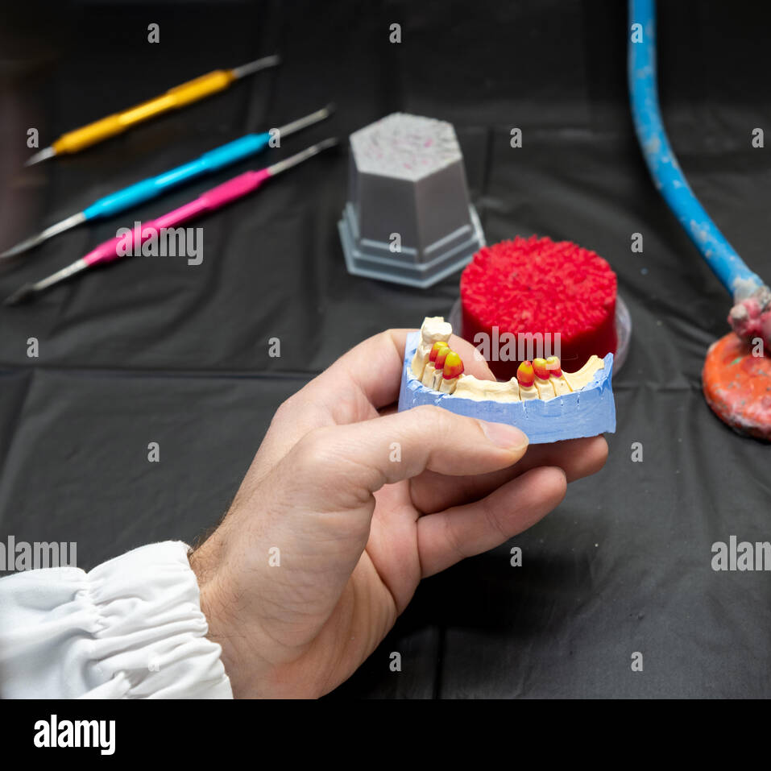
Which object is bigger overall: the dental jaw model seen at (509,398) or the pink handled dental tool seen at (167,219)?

the pink handled dental tool

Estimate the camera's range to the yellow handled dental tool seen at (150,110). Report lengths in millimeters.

around 751 mm

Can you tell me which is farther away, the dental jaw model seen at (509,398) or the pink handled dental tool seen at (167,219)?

the pink handled dental tool

